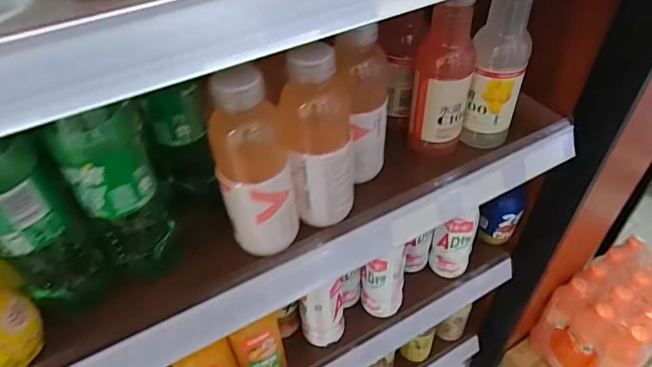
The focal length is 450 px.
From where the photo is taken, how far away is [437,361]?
1024mm

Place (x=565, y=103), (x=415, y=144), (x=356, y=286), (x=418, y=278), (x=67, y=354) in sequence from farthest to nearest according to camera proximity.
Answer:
(x=418, y=278)
(x=356, y=286)
(x=565, y=103)
(x=415, y=144)
(x=67, y=354)

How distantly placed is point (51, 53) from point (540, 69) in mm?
628

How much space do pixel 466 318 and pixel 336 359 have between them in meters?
0.410

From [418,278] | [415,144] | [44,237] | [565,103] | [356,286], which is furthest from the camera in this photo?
[418,278]

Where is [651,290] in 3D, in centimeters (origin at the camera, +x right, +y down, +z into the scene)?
(63.0, 20.7, 86.5)

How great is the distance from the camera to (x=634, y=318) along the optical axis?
838 millimetres

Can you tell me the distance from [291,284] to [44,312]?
0.226 metres

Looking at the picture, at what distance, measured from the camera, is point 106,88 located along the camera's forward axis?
0.228 m

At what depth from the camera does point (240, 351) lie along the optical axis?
1.931ft

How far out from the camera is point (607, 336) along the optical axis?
2.834ft

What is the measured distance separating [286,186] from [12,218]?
0.682 ft

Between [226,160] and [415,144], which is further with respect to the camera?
[415,144]

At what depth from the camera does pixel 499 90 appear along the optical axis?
499 mm

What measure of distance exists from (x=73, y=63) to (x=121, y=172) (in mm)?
138

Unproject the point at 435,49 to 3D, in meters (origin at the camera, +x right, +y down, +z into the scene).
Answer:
(0.116, -0.141, 0.473)

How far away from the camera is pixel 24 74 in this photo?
21.0cm

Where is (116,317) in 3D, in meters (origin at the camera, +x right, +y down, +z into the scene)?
(-0.205, 0.131, 0.436)

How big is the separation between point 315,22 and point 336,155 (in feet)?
0.521

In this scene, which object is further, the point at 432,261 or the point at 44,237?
the point at 432,261

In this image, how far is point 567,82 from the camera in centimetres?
62.0

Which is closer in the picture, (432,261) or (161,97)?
(161,97)

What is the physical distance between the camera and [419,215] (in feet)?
1.633
